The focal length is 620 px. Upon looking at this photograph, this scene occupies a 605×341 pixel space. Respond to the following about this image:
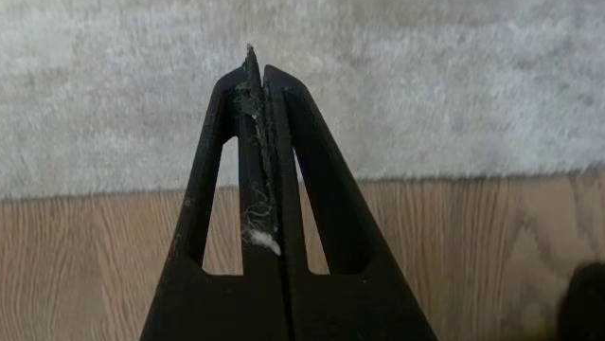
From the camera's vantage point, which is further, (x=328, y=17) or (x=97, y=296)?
(x=97, y=296)

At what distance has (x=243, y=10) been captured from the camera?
0.516m

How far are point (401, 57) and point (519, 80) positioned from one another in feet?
0.331

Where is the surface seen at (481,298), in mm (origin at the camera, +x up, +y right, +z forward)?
(-121, 166, 632)

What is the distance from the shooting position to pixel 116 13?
1.653 ft

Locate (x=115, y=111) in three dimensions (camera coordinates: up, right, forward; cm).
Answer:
(5.2, -16.8, 53.0)

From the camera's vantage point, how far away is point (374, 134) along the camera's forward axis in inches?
22.07

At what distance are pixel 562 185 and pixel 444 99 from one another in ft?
0.473

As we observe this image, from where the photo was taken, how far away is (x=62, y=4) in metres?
0.496

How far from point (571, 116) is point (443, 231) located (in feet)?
0.488

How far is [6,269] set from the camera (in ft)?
1.888

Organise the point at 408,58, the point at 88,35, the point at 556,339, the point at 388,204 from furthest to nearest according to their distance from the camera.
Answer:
the point at 556,339
the point at 388,204
the point at 408,58
the point at 88,35

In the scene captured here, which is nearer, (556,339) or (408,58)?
(408,58)

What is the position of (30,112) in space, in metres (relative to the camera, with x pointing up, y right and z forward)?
(0.051, -0.245, 0.522)

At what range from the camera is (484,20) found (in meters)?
0.539

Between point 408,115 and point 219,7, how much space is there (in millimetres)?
190

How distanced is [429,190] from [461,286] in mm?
103

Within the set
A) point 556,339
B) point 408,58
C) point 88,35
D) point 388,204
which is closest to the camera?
point 88,35

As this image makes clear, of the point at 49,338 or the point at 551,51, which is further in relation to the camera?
the point at 49,338

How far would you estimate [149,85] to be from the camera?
1.727ft

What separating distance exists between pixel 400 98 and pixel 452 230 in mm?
140

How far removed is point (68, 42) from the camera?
1.661 feet

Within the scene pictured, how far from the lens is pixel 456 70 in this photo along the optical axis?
1.799 ft
